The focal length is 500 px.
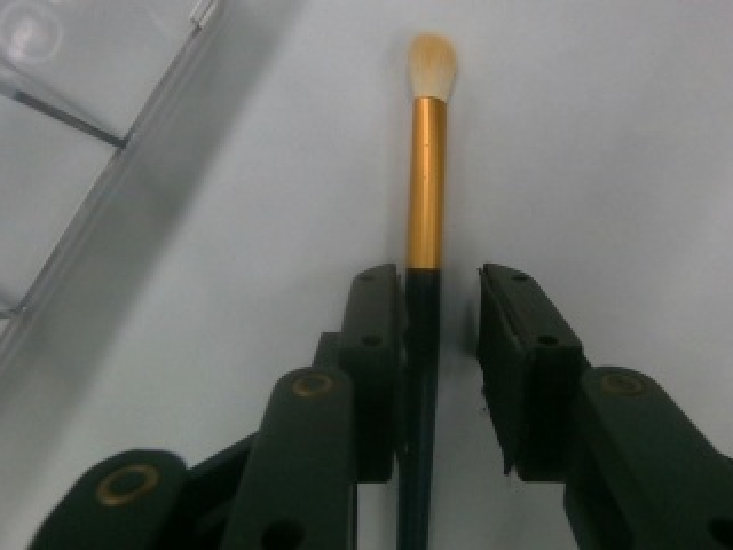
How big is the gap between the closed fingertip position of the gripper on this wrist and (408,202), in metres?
0.024

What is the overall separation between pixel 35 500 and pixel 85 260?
5.4 cm

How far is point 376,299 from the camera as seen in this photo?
8.4 cm

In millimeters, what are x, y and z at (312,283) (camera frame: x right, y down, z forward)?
(-12, 2, 111)

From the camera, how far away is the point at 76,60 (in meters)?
0.103

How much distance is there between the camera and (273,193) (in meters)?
0.110

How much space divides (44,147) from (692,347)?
5.86 inches

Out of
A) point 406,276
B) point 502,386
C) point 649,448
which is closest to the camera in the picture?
point 649,448

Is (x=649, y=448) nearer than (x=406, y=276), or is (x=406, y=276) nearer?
(x=649, y=448)

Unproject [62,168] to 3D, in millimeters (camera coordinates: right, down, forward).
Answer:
(-62, -22, 105)

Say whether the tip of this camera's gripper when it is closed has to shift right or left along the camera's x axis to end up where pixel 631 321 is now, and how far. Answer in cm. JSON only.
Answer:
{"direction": "right", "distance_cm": 4.6}

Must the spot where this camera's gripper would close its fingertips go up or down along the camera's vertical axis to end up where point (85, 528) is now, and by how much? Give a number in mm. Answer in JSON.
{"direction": "down", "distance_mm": 18}

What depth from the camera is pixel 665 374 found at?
0.112m

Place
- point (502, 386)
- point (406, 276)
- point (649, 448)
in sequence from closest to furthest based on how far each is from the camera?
point (649, 448) → point (502, 386) → point (406, 276)

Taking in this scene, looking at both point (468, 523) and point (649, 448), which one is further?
point (468, 523)

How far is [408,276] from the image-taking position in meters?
0.095

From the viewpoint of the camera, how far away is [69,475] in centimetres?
11.1

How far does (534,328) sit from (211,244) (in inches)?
2.80

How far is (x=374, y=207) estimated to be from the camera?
0.110 meters

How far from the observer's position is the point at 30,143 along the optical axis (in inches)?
4.08

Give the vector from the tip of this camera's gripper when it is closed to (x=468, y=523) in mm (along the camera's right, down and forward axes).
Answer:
(8, 50, 0)

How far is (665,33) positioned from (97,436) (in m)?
0.157

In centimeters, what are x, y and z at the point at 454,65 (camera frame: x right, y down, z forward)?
(2.0, -4.7, 10.9)

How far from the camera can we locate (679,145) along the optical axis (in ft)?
0.363

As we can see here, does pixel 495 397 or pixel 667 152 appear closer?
pixel 495 397

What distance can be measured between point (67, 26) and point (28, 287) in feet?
0.179

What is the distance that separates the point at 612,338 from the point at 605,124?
0.161 feet
